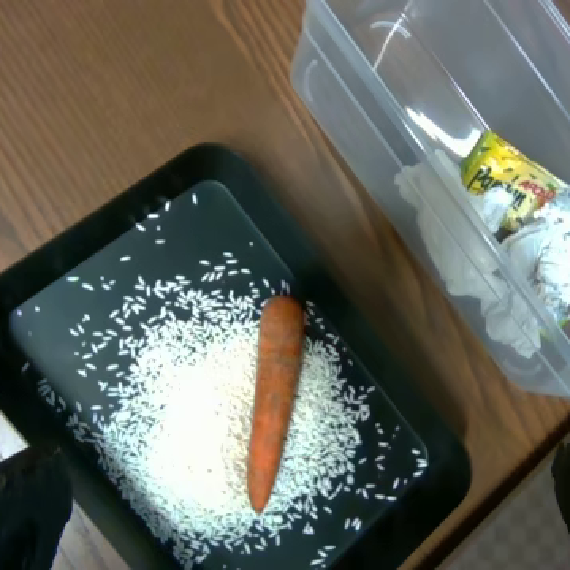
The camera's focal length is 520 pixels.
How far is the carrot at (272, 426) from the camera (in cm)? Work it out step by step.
Actual span ≈ 12.6 cm
Edges: (266, 503), (284, 296)
Span in pixels = sqrt((284 - 266)^2 + (503 - 296)^2) = 208 px
Depth = focal length * actual span / span in pixels = 520 * 12.6 / 208 = 31.5 cm
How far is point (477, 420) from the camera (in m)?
0.368
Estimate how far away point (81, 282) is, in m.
0.310
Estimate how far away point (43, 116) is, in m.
0.320
